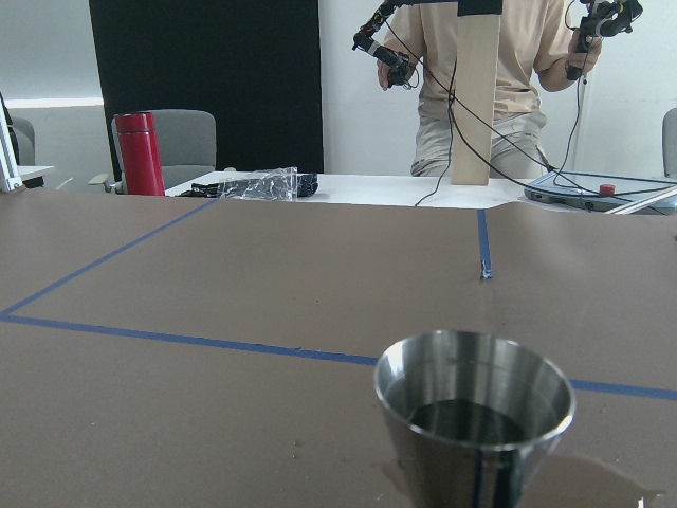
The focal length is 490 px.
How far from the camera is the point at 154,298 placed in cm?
44.2

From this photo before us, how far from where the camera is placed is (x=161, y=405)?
30.0 centimetres

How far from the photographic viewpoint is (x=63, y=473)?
250 millimetres

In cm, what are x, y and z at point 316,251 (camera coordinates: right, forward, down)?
(-2.5, 54.4, -0.6)

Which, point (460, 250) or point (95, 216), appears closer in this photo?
point (460, 250)

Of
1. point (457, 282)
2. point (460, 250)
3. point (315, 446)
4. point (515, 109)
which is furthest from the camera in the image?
point (515, 109)

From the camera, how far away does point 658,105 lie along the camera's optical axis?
2.259 metres

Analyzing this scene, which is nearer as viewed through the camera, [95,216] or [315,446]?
[315,446]

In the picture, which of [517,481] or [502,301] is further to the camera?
[502,301]

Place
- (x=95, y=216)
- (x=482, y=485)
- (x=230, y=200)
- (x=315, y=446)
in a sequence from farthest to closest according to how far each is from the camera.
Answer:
1. (x=230, y=200)
2. (x=95, y=216)
3. (x=315, y=446)
4. (x=482, y=485)

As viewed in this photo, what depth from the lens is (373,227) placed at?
62.0 centimetres

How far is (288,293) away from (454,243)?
212mm

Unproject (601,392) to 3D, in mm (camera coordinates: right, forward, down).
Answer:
(160, 300, 83)

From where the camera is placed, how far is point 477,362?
0.138 meters

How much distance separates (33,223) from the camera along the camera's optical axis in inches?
26.63

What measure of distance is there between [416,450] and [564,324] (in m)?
0.310

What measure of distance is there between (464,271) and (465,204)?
0.644 metres

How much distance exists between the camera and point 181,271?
1.638ft

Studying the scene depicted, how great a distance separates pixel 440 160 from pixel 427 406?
4.766 feet

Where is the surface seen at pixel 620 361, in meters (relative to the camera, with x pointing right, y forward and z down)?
(0.189, 0.330, 0.070)

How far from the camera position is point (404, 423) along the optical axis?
110 millimetres

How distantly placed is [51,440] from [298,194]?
941 mm

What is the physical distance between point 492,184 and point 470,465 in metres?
1.238
